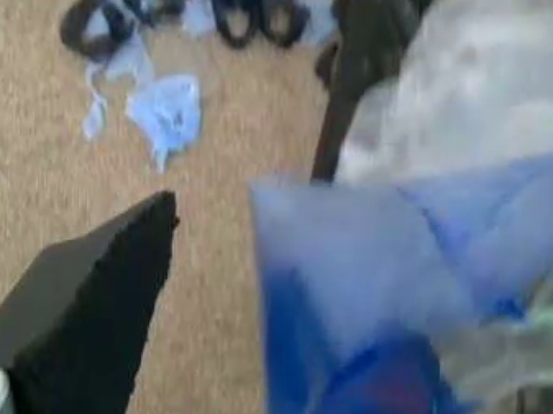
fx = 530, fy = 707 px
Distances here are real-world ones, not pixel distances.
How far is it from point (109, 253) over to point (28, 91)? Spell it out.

Thirty-nine centimetres

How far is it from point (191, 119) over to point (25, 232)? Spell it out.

Fourteen centimetres

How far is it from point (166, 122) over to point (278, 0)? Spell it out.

Fourteen centimetres

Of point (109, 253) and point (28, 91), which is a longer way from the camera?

Point (28, 91)

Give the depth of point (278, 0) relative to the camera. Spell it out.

Fifty-one centimetres

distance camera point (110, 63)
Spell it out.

Forty-seven centimetres

